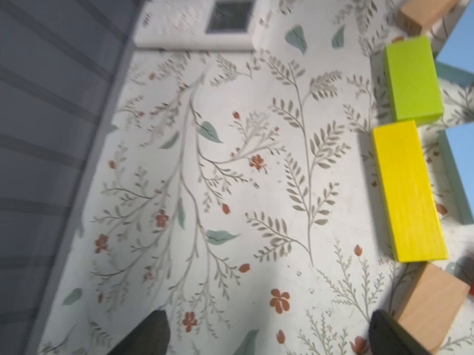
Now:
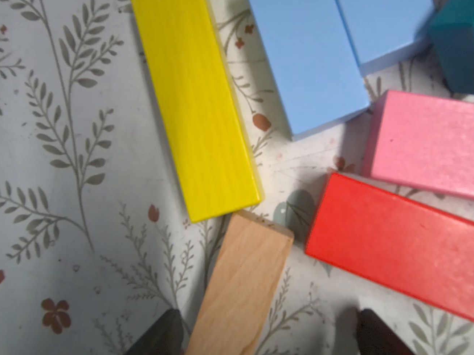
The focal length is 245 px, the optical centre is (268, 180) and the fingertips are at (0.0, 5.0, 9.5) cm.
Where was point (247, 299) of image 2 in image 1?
[434, 318]
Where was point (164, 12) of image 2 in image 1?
[393, 142]
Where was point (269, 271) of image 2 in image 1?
[452, 303]
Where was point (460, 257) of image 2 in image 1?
out of view
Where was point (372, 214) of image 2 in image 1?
out of view
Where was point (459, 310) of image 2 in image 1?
out of view
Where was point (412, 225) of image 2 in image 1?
out of view
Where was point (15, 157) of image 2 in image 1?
[270, 199]
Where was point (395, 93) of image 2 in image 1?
out of view
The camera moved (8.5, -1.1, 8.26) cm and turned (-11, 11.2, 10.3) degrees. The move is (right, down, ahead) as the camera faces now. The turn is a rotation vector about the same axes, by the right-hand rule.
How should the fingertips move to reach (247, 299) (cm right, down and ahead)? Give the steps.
Same point in image 1: (434, 318)
Lens distortion: small
Without the rotation = (434, 318) rotated by (11, -11.2, -10.3) degrees = (377, 229)
Disparity in x = 377 - 247 = 130 px
Pixels from centre = 377 - 268 = 109 px
Depth = (focal length × move right - pixels from centre × move ahead) / disparity = (245 × 8.5 - 109 × 8.26) / 130 = (2082.5 - 900.34) / 130 = 1182.16 / 130 = 9.1 cm
Right of the camera ≈ -0.8 cm
Down from the camera ≈ 4.2 cm
From the fingertips = (right, down, depth) - fingertips = (-0.8, 4.2, 9.1) - (0.0, 5.0, 9.5) = (-0.8, -0.8, -0.4) cm
Would the fingertips close on that exact spot? yes
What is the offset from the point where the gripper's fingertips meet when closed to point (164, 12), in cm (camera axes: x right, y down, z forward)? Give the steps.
Same point in image 1: (393, 142)
Lens distortion: small
Without the rotation = (393, 142) rotated by (11, -11.2, -10.3) degrees = (330, 79)
Disparity in x = 330 - 164 = 166 px
Pixels from centre = 330 - 268 = 62 px
Depth = (focal length × move right - pixels from centre × move ahead) / disparity = (245 × 8.5 - 62 × 8.26) / 166 = (2082.5 - 512.12) / 166 = 1570.38 / 166 = 9.5 cm
Right of the camera ≈ -4.0 cm
Down from the camera ≈ -6.1 cm
From the fingertips = (right, down, depth) - fingertips = (-4.0, -6.1, 9.5) - (0.0, 5.0, 9.5) = (-4.0, -11.1, 0.0) cm
Would the fingertips close on that exact spot? no
